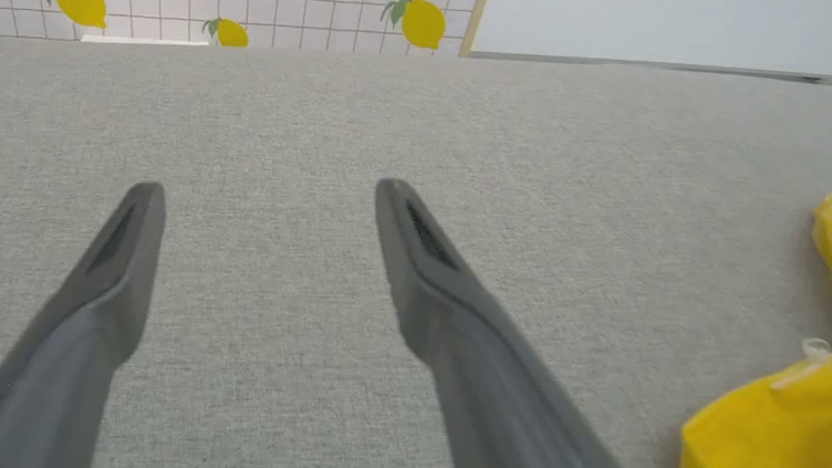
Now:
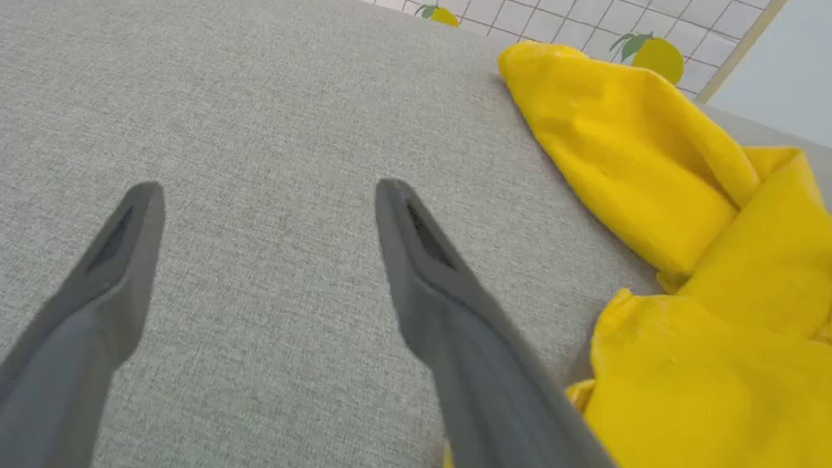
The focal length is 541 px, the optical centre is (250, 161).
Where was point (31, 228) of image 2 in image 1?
out of view
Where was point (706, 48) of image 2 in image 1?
out of view
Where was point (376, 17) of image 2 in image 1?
[116, 58]
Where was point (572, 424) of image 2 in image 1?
on the gripper
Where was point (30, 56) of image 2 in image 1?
out of view
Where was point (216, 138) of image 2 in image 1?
out of view
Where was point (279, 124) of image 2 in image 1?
out of view
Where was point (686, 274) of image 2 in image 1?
hidden
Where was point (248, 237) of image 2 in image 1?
out of view
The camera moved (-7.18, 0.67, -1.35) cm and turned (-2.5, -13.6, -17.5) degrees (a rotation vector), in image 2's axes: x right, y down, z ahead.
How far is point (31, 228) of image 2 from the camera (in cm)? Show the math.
In image 1: out of view, so can't triangulate
Estimated depth ≈ 21.5 cm
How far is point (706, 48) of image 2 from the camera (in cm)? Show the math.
In image 1: out of view, so can't triangulate
Estimated depth ≈ 80.9 cm
